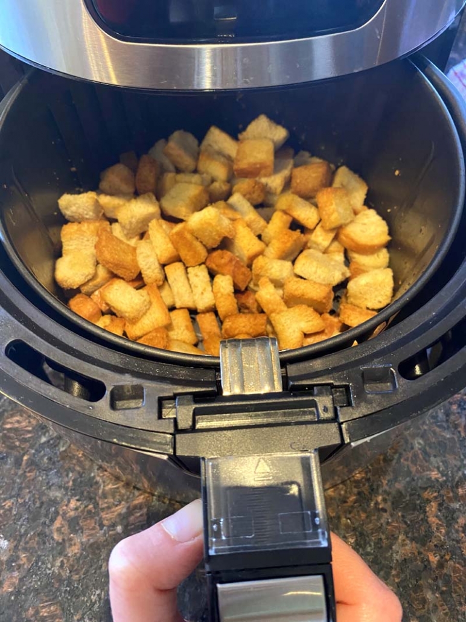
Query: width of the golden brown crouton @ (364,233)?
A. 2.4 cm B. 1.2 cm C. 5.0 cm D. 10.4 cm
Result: A
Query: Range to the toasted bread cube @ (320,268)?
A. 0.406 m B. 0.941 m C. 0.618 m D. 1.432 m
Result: A
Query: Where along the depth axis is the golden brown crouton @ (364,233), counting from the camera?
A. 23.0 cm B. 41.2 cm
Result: B
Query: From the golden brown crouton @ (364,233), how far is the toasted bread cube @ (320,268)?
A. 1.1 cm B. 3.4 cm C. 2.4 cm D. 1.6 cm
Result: B
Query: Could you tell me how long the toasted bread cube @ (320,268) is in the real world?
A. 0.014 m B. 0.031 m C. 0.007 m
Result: B
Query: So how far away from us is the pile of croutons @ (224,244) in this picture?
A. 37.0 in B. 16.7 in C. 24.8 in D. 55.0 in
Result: B
